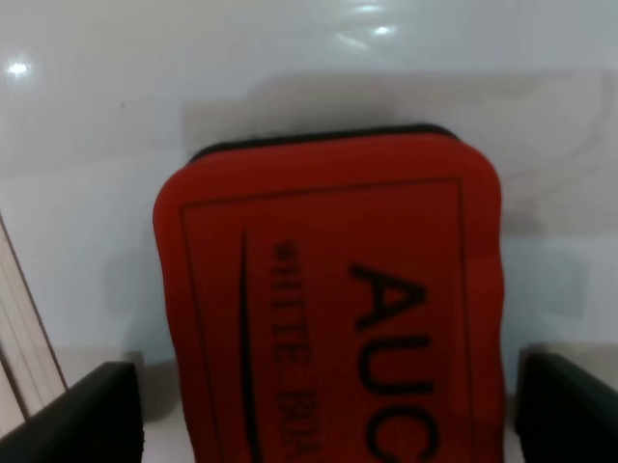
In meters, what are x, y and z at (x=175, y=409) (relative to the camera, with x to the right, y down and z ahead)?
(-0.028, 0.039, 0.126)

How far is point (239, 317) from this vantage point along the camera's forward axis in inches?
3.87

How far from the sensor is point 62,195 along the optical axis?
0.114 m

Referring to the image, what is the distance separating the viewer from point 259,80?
10.9 cm

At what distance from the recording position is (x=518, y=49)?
4.21 inches

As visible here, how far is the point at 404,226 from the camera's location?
0.094 meters

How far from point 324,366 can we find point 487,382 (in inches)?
1.09

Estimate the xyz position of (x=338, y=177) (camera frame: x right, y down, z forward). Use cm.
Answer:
(0.5, -0.8, 9.3)

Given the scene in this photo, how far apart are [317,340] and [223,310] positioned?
0.016m

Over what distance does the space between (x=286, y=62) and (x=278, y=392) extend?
0.059 meters

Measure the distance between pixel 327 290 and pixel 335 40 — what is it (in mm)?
45

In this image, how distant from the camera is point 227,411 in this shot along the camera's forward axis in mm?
102

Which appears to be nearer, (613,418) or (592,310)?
(613,418)

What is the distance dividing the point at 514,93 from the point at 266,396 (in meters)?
0.071

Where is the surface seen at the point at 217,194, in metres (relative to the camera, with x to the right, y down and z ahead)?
(-0.014, -0.005, 0.094)

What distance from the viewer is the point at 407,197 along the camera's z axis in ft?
0.306

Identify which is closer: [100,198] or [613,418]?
[613,418]

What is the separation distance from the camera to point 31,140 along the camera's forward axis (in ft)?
0.365

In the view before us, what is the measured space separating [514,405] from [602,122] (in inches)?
2.35

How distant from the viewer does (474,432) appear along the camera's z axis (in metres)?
0.102
